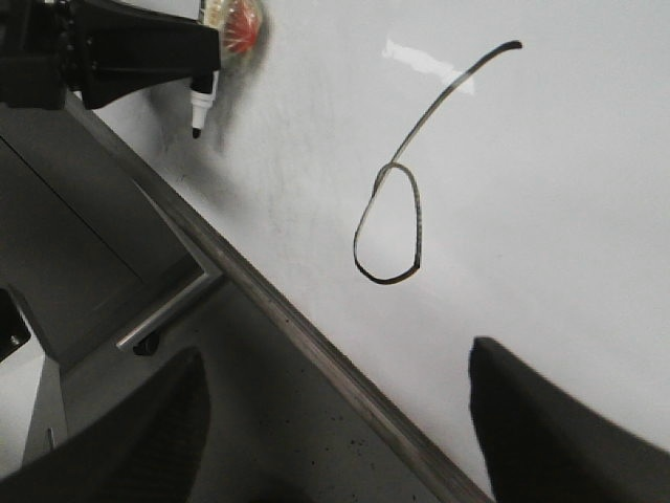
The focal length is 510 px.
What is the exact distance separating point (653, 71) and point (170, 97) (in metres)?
0.329

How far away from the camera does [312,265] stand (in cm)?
30.0

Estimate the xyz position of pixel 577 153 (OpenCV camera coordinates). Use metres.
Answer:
(0.088, -0.032, 0.190)

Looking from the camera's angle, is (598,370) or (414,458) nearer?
(598,370)

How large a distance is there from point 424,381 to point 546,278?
0.273 ft

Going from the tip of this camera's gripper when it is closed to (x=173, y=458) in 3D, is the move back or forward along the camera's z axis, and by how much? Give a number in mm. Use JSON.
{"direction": "back", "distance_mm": 28}

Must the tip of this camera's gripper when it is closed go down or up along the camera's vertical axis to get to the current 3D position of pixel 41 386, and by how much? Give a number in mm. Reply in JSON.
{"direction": "down", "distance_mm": 102}

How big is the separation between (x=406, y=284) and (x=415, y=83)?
0.095 meters

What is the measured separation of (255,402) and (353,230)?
112.1 centimetres

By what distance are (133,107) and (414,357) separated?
0.329 meters

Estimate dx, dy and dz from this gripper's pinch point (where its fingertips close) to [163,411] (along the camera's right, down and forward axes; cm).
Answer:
(-3.0, -0.4, -3.2)

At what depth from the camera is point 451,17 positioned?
0.721ft

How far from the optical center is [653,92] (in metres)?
0.171

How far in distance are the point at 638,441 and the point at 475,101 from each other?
0.168m

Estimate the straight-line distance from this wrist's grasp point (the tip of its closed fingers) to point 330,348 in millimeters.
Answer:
180

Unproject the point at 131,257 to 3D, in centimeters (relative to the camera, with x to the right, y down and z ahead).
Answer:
(-55.1, 4.4, 136.6)

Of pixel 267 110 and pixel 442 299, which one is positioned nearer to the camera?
pixel 442 299

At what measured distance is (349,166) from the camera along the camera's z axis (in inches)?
10.67

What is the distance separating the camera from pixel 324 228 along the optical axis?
0.951 ft

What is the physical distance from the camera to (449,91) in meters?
0.225

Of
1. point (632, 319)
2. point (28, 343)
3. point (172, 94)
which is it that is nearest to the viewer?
point (632, 319)

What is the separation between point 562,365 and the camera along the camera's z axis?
203 mm

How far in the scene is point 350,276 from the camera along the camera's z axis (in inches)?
10.99

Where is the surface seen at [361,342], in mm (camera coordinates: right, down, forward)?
(12, 55, 278)

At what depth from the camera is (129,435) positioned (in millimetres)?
77

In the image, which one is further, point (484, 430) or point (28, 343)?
point (28, 343)

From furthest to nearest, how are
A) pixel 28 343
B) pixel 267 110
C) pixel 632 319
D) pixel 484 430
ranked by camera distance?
pixel 28 343 > pixel 267 110 > pixel 632 319 > pixel 484 430
